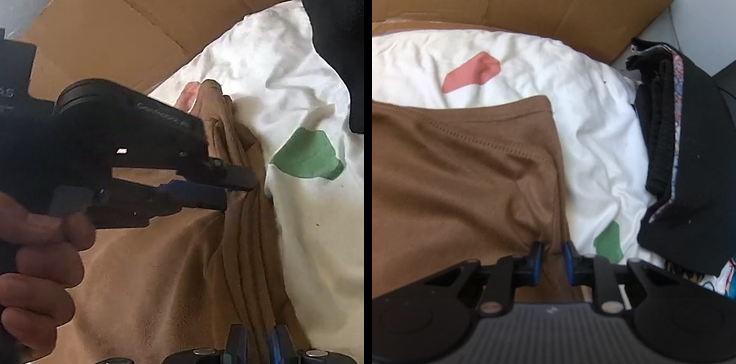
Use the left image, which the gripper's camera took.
<question>Depth to pixel <0, 88>, please. Round it.</question>
<answer>0.20 m</answer>
<question>Find the depth of pixel <103, 75>. Round it.</question>
<answer>0.66 m</answer>
<question>Could you estimate how far pixel <355, 18> is from the camera? Round it.</question>
<answer>0.21 m</answer>
<question>Distance of pixel <11, 167> relative to pixel <170, 139>? Round it.</question>
<answer>0.09 m</answer>
<question>Could you estimate how far pixel <181, 24> is from the camera? Round it.</question>
<answer>0.54 m</answer>
